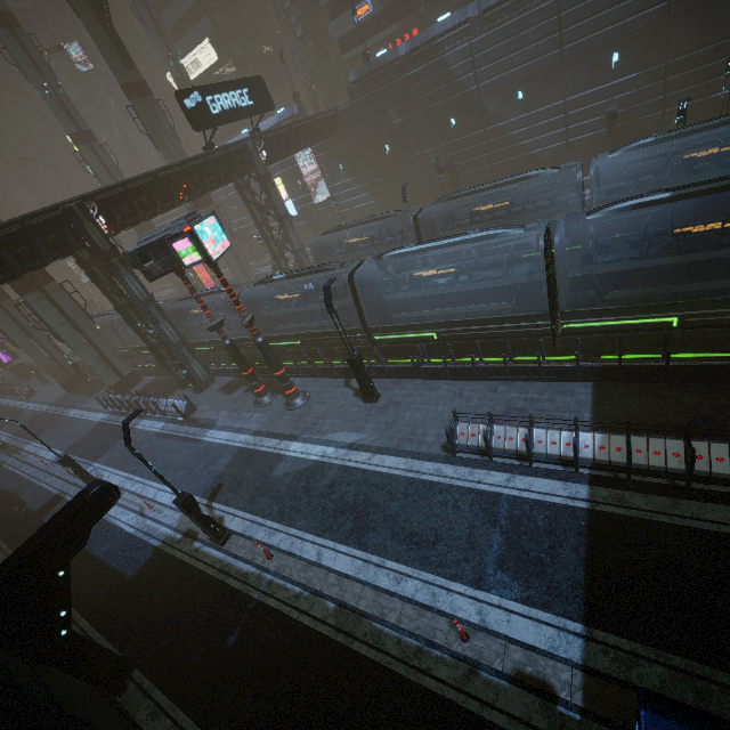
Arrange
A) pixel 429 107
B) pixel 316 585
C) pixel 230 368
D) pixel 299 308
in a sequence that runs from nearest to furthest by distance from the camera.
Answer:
pixel 316 585 → pixel 299 308 → pixel 230 368 → pixel 429 107

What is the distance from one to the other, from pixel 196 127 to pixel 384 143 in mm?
20280

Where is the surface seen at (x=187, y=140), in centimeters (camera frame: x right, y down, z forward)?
(-3505, -4429, 7212)

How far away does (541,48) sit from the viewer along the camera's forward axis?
2645cm

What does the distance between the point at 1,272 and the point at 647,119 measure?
132ft

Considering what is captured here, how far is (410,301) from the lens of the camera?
62.4 ft

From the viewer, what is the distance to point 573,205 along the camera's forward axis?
85.9ft

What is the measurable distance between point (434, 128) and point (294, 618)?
37120 millimetres

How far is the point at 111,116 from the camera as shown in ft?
217

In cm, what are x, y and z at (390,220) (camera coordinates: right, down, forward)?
(282, -1586, 4012)

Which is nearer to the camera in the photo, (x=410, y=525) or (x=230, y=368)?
(x=410, y=525)

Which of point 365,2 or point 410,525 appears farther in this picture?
point 365,2

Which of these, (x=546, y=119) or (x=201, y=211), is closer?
(x=546, y=119)

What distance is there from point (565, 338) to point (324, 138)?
103 feet

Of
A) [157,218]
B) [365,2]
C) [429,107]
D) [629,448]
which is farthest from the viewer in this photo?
[157,218]

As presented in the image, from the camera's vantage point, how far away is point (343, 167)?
127 feet

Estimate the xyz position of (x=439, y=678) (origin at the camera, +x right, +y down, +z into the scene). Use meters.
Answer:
(1.62, 6.78, 7.90)

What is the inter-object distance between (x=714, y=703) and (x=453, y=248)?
14794 mm

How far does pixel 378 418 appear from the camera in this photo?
1548cm

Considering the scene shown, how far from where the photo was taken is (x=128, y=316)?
22484mm

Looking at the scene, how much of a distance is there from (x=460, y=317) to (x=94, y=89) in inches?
3427

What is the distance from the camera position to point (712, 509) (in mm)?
8531

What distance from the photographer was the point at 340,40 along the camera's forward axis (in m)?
39.9
